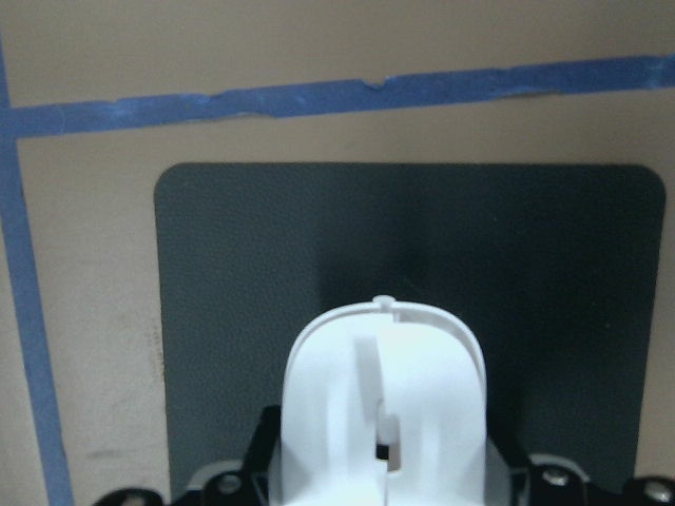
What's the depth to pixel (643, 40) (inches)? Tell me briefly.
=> It's 5.8in away.
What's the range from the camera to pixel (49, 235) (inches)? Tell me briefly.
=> Looks like 6.6in.
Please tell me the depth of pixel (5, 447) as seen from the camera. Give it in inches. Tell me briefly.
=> Pixel (5, 447) sits about 7.1in away.
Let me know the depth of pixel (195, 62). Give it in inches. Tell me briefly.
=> Somewhere near 6.1in.
